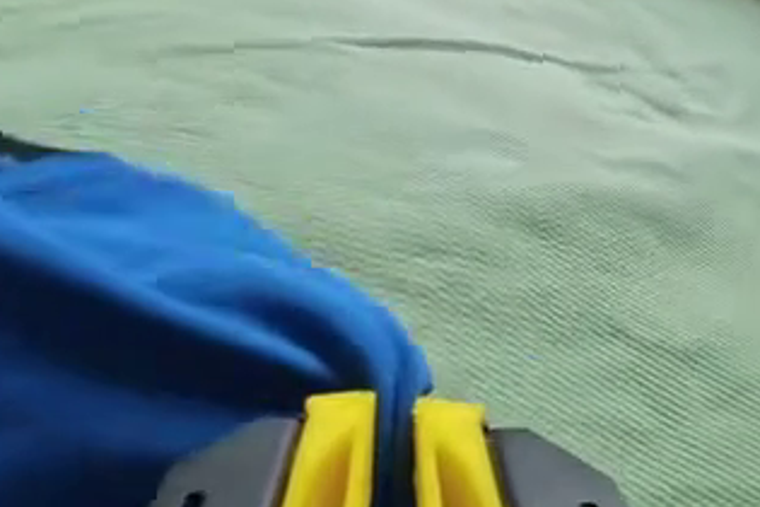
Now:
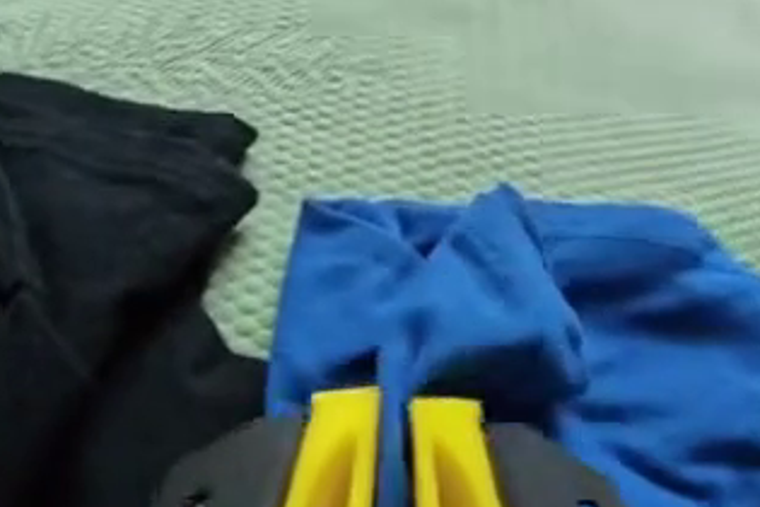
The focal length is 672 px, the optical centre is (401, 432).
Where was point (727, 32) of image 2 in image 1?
[460, 105]
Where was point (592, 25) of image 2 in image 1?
[356, 105]
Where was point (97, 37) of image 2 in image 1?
[21, 107]
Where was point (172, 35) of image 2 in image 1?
[73, 108]
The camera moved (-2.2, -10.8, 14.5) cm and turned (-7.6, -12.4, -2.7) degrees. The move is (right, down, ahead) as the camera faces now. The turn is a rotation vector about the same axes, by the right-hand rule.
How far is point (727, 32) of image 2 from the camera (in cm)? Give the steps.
Same point in image 1: (460, 105)
Lens distortion: too large to triangulate
Estimated depth ≈ 35.4 cm
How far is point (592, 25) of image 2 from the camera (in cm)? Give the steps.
Same point in image 1: (356, 105)
Lens distortion: too large to triangulate
Estimated depth ≈ 32.9 cm
